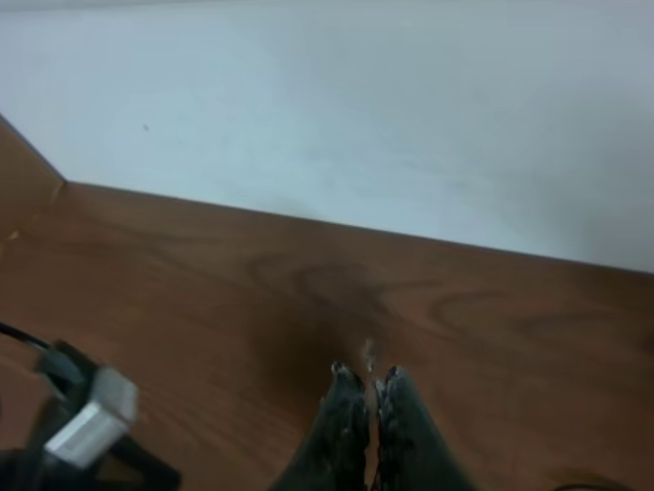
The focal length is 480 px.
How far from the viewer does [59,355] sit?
29.6 centimetres

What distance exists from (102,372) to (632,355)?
51.8 centimetres

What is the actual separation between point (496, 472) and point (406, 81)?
1.338ft

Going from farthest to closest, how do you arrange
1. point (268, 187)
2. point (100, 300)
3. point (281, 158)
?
point (100, 300) > point (268, 187) > point (281, 158)

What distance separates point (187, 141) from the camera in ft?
2.350

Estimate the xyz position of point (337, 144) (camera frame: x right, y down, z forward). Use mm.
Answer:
(14, -124, 590)

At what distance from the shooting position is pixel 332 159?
61.4cm

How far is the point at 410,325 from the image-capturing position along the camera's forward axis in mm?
601

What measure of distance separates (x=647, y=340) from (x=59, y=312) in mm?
835

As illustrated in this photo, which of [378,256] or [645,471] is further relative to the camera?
[378,256]

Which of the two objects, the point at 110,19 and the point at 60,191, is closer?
the point at 110,19

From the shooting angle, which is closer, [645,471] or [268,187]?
[645,471]

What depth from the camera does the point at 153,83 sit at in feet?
2.080

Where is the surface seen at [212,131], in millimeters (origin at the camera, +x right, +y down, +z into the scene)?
(-156, -158, 671)

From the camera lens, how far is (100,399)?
0.279m

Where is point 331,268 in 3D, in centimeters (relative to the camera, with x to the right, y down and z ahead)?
(0.8, 3.3, 69.0)

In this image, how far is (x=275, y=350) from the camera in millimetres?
637

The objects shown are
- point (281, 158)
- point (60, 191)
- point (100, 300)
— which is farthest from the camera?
point (60, 191)

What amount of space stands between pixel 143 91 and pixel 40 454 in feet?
1.649

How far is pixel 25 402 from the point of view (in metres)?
0.704

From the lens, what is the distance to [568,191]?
0.500 m

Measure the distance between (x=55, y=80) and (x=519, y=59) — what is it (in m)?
0.652

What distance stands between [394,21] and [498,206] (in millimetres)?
255
